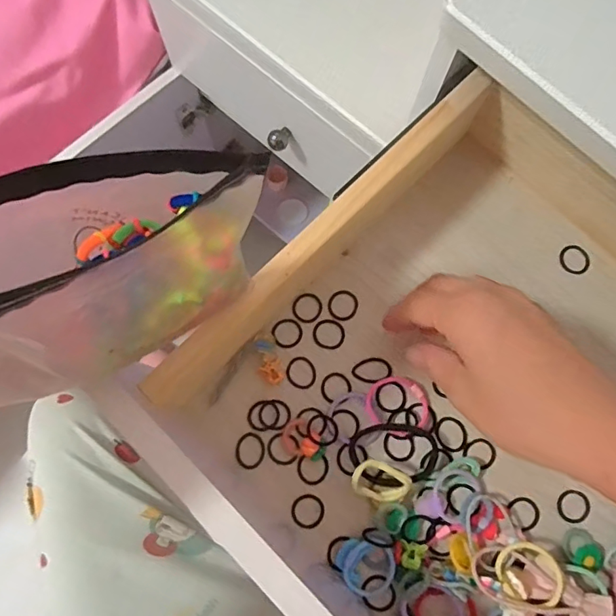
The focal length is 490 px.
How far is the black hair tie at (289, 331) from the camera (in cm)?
32.8
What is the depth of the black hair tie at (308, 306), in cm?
33.3
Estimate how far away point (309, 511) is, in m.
0.303
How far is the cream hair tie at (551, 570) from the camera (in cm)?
28.5
